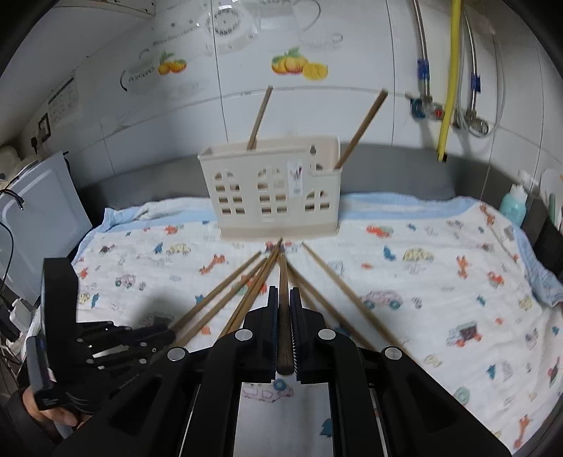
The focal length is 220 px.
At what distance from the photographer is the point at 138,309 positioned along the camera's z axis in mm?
242

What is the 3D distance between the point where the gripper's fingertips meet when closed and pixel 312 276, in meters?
0.148

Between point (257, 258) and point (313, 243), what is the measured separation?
0.087 m

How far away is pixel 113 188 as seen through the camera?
1.371 ft

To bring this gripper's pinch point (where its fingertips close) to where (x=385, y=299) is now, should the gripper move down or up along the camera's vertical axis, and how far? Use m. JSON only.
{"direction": "down", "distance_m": 0.035}

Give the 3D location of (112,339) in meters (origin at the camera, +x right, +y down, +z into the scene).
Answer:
(-0.177, 0.105, 0.157)

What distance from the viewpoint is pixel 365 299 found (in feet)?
0.769

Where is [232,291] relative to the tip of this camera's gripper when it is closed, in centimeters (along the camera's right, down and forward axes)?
(-6.1, 2.9, 13.0)

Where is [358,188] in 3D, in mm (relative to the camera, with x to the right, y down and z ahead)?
(158, -103, 411)

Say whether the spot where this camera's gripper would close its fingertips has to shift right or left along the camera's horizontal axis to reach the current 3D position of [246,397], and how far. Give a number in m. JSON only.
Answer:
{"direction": "left", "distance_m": 0.033}

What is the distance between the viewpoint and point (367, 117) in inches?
8.13

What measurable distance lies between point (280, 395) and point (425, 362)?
150mm

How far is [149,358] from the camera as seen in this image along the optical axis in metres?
0.151

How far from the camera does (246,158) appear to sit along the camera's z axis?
25.6 centimetres

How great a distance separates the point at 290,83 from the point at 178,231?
345 mm

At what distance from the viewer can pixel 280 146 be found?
1.001ft

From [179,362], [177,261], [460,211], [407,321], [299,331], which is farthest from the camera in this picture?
[460,211]

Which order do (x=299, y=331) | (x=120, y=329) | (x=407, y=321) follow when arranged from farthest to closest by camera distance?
(x=407, y=321), (x=120, y=329), (x=299, y=331)

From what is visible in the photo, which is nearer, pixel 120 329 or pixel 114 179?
pixel 120 329

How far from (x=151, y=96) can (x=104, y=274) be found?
367 mm

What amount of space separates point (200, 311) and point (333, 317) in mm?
156

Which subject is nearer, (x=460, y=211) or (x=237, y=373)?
(x=237, y=373)

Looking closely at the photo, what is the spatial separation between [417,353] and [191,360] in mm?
217

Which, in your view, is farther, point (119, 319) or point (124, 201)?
point (124, 201)

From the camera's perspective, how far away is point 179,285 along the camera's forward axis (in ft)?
0.901

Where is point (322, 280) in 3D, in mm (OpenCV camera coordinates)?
(52, 52, 265)

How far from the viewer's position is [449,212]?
35.8 cm
